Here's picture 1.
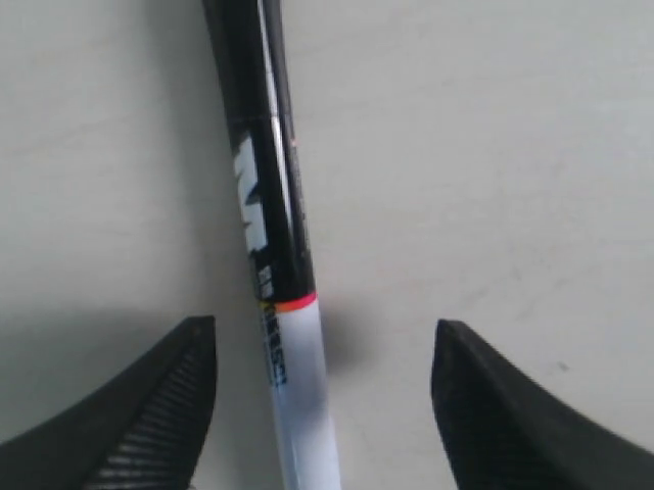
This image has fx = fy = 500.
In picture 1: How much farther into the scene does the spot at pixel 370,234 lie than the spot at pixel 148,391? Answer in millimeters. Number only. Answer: 46
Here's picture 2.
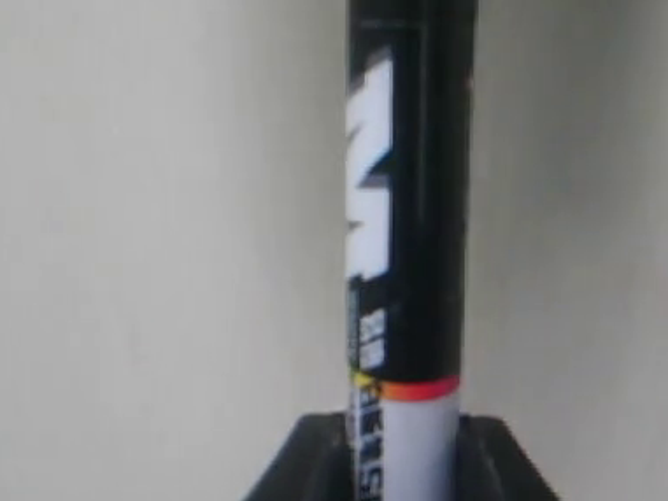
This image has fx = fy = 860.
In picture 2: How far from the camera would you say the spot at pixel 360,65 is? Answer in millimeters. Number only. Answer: 86
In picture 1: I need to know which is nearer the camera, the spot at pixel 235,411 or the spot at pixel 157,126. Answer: spot at pixel 157,126
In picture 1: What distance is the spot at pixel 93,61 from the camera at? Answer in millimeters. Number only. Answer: 114
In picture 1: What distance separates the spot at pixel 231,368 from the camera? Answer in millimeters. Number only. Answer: 136
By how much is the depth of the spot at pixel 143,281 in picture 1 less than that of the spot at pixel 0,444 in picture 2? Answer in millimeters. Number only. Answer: 136
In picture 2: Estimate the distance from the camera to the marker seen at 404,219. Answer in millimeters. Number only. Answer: 87
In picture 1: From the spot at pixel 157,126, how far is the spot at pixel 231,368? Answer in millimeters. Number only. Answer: 66
